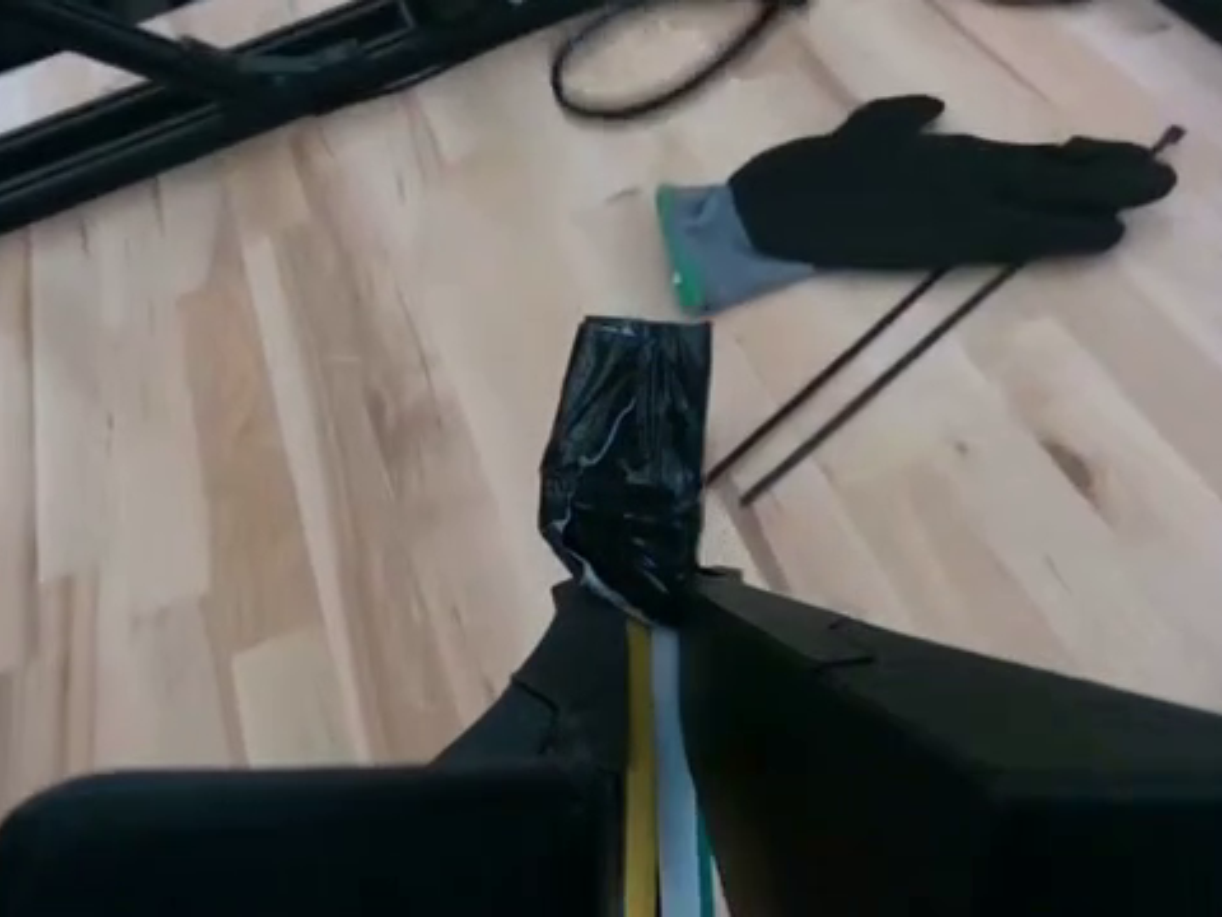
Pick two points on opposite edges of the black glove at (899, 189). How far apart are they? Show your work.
Physical span ≈ 23.3 cm
Edge pixels: (662, 226), (1150, 150)
Apparent span = √((1150 - 662)² + (226 - 150)²) = 494 px
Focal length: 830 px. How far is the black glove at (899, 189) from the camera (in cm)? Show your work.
Distance from the camera = focal length · physical span / apparent span = 830 · 23.3 / 494 = 39.1 cm
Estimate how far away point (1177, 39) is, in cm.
45.0
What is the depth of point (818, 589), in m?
0.330
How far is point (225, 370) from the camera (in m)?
0.438
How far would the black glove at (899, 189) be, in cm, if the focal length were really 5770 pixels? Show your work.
Distance from the camera = focal length · physical span / apparent span = 5770 · 23.3 / 494 = 272.1 cm
